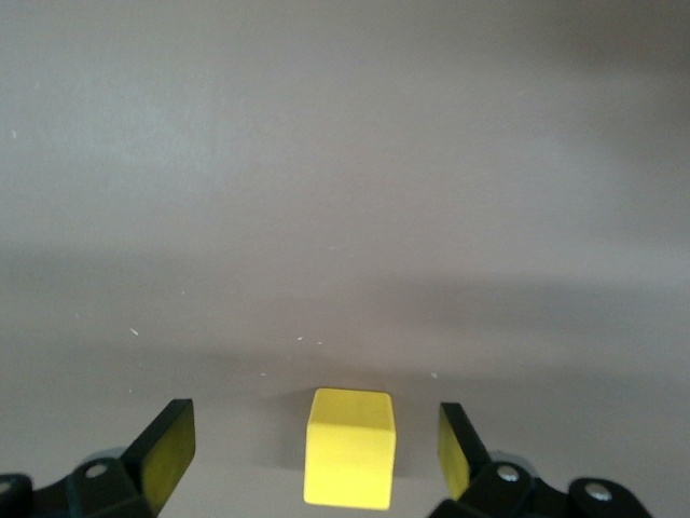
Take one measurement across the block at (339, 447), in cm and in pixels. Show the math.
Actual size ≈ 4.9 cm
Opposite edges: (305, 445), (395, 452)
Size in pixels = √((395 − 305)² + (452 − 445)²) = 90 px
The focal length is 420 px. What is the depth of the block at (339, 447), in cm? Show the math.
Distance from the camera = focal length × actual size / size in pixels = 420 × 4.9 / 90 = 22.9 cm
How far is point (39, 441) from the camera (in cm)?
28.6
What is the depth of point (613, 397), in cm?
27.2
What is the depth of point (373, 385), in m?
0.275
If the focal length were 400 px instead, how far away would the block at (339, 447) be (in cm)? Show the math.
Distance from the camera = focal length × actual size / size in pixels = 400 × 4.9 / 90 = 21.8 cm
